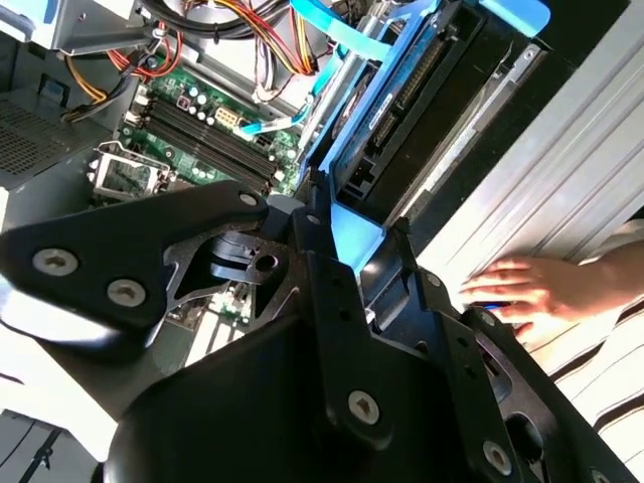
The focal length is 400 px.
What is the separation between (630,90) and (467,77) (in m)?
0.35

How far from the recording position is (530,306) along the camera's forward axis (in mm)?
437

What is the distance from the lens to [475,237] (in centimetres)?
45.5

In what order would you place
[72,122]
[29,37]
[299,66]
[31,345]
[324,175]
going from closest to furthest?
[31,345]
[324,175]
[29,37]
[299,66]
[72,122]

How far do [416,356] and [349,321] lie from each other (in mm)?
21

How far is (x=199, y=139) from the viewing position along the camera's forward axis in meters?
0.39

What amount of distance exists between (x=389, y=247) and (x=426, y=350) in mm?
50

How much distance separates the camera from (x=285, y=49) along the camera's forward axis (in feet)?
0.97

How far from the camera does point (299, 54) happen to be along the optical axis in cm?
30.8

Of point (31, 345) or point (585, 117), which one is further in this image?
point (585, 117)

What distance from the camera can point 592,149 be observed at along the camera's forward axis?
401 mm

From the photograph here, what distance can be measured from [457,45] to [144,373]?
0.408ft

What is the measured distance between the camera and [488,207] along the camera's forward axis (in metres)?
0.43

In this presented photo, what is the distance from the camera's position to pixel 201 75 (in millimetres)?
368

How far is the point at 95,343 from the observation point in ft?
0.20

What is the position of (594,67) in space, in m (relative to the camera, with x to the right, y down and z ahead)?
(0.251, -0.157, 0.361)

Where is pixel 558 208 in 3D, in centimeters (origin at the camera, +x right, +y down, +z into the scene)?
(26.1, -3.3, 43.2)

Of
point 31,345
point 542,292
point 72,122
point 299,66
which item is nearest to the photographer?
point 31,345

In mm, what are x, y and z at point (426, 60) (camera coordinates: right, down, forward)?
(34, -58, 128)

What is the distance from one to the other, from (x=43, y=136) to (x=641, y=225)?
805mm

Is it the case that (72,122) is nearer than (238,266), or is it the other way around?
(238,266)

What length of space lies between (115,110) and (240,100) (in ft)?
0.41

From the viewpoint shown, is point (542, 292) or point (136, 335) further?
point (542, 292)
